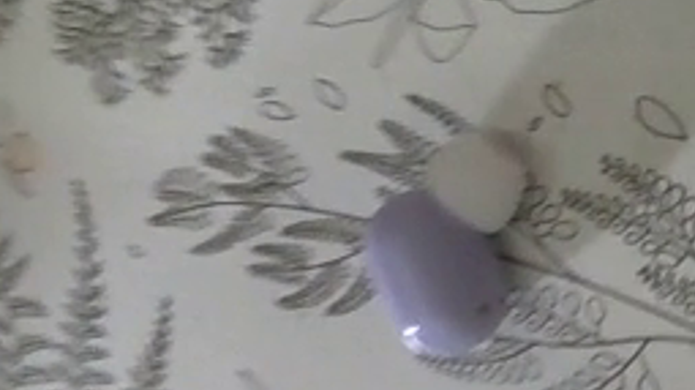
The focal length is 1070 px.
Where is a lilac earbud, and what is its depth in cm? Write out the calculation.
Position in the image: (437, 271)
Edge pixels: (399, 197), (475, 348)
Size in pixels = sqrt((475 - 399)^2 + (348 - 197)^2) = 169 px
Actual size: about 2.1 cm
Distance from the camera = focal length * actual size / size in pixels = 1070 * 2.1 / 169 = 13.3 cm
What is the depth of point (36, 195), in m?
0.196
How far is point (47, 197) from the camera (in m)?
0.194
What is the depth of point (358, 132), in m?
0.150
